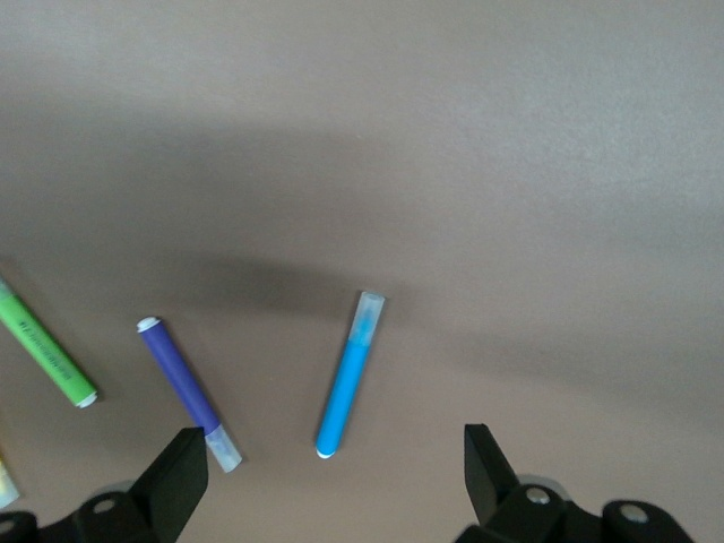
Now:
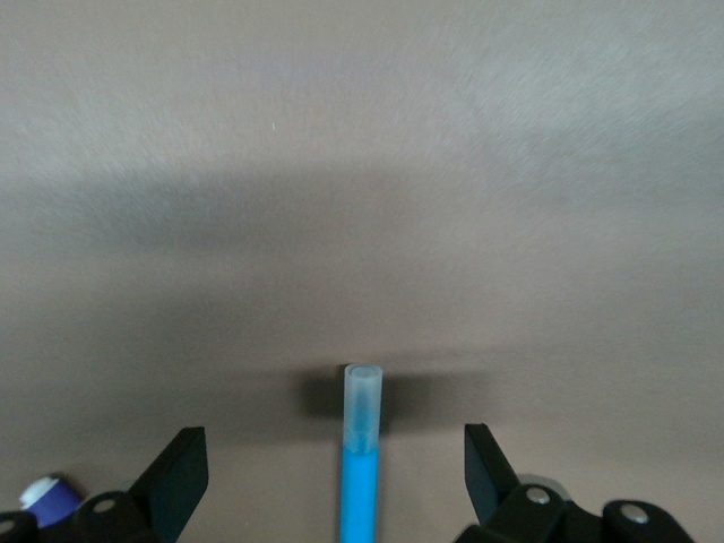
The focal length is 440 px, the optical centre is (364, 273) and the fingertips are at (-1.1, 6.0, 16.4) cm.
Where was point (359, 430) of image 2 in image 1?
[362, 331]
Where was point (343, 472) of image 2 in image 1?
[344, 356]
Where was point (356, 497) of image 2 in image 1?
[349, 372]
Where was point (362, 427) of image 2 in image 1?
[365, 328]
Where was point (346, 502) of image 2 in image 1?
[342, 375]
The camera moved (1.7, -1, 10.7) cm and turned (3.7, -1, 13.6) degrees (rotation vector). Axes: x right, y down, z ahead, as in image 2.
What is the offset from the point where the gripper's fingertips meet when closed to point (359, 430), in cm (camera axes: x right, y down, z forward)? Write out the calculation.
Match in image 1: (362, 331)
Lens distortion: small
Corrected for the turn = (362, 331) rotated by (-3.7, 1, -13.6) degrees = (387, 358)
Disparity in y = 358 - 430 = -72 px
Pixels from centre = 358 - 273 = 85 px
Depth = (focal length * move down - pixels from centre * move ahead) / disparity = (440 * (-1) - 85 * 10.7) / (-72) = (-440 - 909.5) / (-72) = -1349.5 / (-72) = 18.7 cm
Right of the camera = (x - centre x) * depth / focal length = (359 - 364) * 18.7 / 440 = -0.2 cm
Down from the camera = (y - centre y) * depth / focal length = (430 - 273) * 18.7 / 440 = 6.7 cm
Offset = (right, down, depth) - fingertips = (-0.2, 6.7, 18.7) - (-1.1, 6.0, 16.4) = (0.9, 0.7, 2.3) cm
Would the fingertips close on that exact spot? no
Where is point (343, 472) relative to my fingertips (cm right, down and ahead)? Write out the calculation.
Match in image 1: (344, 356)
Lens distortion: small
Corrected for the turn = (344, 356) rotated by (-3.7, 1, -13.6) degrees = (375, 387)
Disparity in y = 387 - 472 = -85 px
Pixels from centre = 387 - 273 = 114 px
Depth = (focal length * move down - pixels from centre * move ahead) / disparity = (440 * (-1) - 114 * 10.7) / (-85) = (-440 - 1219.8) / (-85) = -1659.8 / (-85) = 19.5 cm
Right of the camera = (x - centre x) * depth / focal length = (343 - 364) * 19.5 / 440 = -0.9 cm
Down from the camera = (y - centre y) * depth / focal length = (472 - 273) * 19.5 / 440 = 8.8 cm
Offset = (right, down, depth) - fingertips = (-0.9, 8.8, 19.5) - (-1.1, 6.0, 16.4) = (0.2, 2.8, 3.1) cm
Would the fingertips close on that exact spot? no
